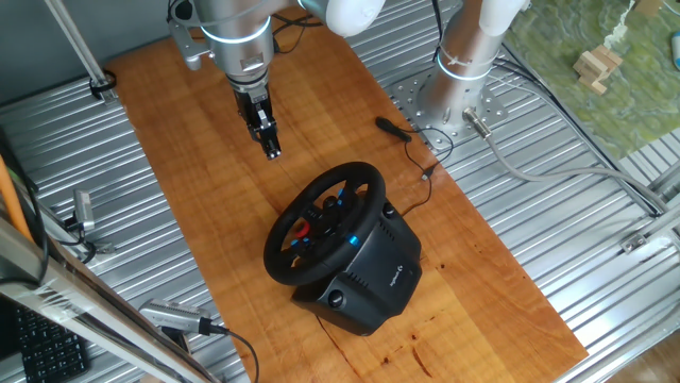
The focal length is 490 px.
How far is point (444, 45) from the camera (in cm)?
105.7
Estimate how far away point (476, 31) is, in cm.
96.4
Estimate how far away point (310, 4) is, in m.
0.644
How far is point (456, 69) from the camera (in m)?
1.067
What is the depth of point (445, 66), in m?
1.085
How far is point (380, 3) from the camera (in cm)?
65.5
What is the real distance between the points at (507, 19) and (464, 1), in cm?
9.0
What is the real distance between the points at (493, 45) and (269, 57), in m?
0.501
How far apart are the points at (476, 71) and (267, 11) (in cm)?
54.6
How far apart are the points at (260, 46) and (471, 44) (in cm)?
48.3
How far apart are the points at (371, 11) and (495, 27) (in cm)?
40.4
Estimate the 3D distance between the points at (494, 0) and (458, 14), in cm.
11.5
